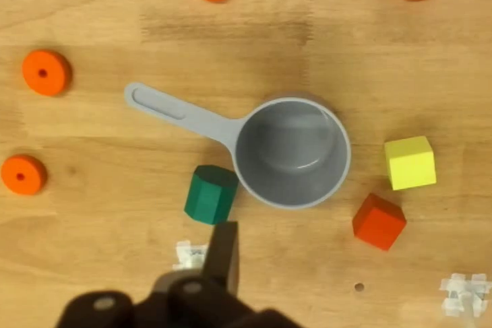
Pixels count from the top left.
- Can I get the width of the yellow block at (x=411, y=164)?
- approx. 3.6 centimetres
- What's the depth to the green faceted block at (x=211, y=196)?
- approx. 39.8 centimetres
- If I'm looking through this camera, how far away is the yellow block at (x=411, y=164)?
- approx. 38.6 centimetres
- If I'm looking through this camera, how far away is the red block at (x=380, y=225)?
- approx. 40.6 centimetres
